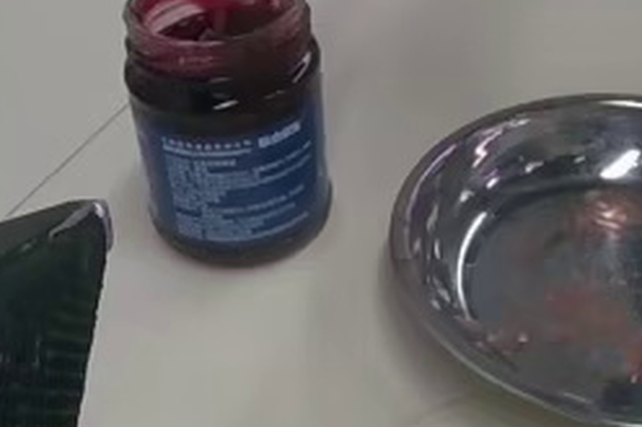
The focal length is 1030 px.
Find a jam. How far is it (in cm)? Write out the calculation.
Position in the image: (213, 192)
Endpoints: (136, 119), (319, 105)
Apparent size = √((319 - 136)² + (119 - 105)²) = 184 px
Physical size ≈ 5.1 cm
Depth = focal length · physical size / apparent size = 1030 · 5.1 / 184 = 28.5 cm
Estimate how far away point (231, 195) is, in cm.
29.2
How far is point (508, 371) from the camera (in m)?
0.247
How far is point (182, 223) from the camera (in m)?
0.300
